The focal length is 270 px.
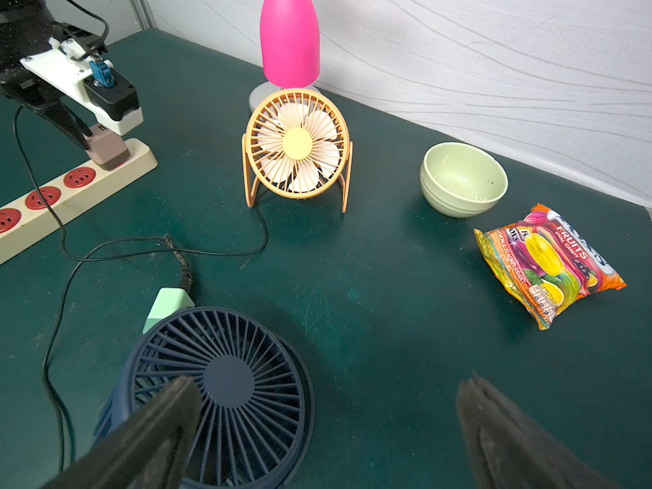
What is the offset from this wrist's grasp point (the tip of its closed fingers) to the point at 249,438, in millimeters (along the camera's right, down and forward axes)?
(-49, 66, 80)

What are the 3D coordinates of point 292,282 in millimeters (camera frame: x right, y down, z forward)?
(-42, 44, 349)

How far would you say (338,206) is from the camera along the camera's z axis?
427mm

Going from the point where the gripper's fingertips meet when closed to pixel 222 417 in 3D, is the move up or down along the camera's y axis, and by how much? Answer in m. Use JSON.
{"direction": "down", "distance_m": 0.056}

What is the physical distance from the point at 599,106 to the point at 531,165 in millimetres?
120

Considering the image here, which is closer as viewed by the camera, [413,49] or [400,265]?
[400,265]

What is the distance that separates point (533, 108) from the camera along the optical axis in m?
0.473

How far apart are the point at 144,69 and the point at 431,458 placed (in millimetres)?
830

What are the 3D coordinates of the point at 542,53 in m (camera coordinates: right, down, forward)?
(0.335, -0.276, 0.422)

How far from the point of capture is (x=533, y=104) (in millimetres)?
469

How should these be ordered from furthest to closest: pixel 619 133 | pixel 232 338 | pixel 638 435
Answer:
pixel 619 133, pixel 638 435, pixel 232 338

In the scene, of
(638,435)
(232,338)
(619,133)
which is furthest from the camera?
(619,133)

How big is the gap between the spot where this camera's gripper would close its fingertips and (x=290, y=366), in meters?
0.157

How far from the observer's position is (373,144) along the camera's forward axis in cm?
52.4

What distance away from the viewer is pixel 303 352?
0.304 metres

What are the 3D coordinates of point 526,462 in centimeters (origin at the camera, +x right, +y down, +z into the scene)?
(4.4, 4.5, 6.1)

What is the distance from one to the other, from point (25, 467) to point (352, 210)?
41.8 cm

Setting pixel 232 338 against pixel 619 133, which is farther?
pixel 619 133

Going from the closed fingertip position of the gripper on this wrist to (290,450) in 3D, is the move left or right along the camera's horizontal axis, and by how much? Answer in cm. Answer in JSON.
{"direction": "left", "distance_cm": 2.4}

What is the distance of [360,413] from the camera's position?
0.277 metres

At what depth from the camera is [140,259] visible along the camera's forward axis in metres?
0.348

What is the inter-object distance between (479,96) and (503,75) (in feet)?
0.145

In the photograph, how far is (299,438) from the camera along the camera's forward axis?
198mm

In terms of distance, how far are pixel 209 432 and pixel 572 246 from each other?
1.429 ft

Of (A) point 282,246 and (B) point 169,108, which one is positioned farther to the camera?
(B) point 169,108

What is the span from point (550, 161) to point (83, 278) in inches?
29.74

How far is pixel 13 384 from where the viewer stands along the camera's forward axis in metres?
0.263
